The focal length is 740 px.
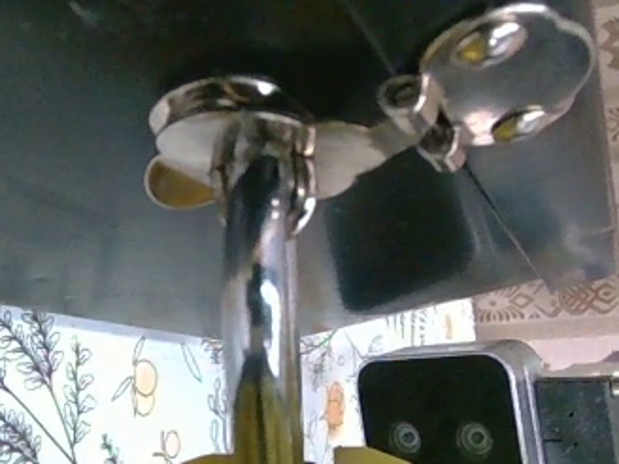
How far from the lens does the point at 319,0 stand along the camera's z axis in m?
0.07

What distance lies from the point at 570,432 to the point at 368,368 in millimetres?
50

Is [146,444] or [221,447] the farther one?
[221,447]

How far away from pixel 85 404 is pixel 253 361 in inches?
3.96

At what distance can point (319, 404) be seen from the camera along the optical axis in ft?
0.92

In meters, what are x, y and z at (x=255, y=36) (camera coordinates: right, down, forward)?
(-0.005, -0.018, 0.069)

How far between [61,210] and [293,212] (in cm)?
4.0

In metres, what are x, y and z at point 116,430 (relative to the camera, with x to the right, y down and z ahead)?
(-0.044, 0.046, 0.167)

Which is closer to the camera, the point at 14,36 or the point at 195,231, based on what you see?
the point at 14,36

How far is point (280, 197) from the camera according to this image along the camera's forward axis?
2.96 inches

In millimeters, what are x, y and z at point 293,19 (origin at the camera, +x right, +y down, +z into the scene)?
(-2, -19, 67)

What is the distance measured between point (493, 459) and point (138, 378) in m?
0.09

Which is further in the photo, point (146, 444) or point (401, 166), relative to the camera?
point (146, 444)

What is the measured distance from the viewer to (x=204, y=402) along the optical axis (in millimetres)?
204

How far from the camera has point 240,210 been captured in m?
0.07

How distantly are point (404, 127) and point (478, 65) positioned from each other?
0.037ft

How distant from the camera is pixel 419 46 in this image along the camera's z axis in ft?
0.24

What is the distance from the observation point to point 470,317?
580mm

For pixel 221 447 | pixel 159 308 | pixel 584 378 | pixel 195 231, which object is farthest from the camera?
pixel 221 447

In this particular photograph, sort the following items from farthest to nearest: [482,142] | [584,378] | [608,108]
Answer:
[608,108]
[584,378]
[482,142]

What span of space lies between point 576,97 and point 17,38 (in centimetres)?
6.5

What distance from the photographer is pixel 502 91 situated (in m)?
0.08

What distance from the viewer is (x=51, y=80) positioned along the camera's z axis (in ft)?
0.23
